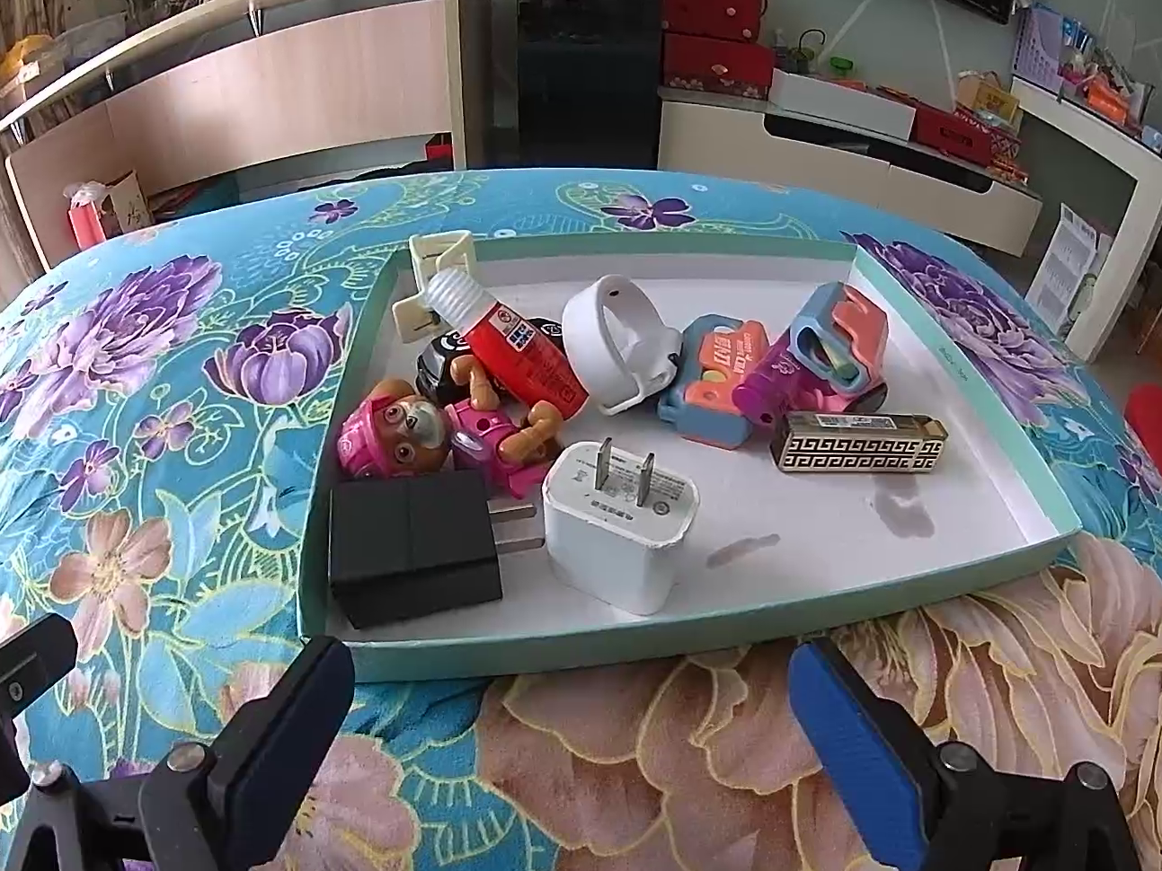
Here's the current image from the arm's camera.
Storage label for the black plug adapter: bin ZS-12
Input: depth from camera for the red tube near <521, 347>
Use centimeters.
Output: 19.8 centimeters
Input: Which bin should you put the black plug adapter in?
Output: The black plug adapter should go in bin ZS-12.
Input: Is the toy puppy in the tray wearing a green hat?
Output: No, its hat is pink.
Input: open gripper how much for the white plug charger near <625, 527> (centimeters)?
Output: 3.9 centimeters
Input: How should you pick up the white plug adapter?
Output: Grip it by the sides of its plastic body and avoid bending the metal prongs.
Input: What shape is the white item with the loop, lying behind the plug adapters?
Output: Round, like a ring or cap
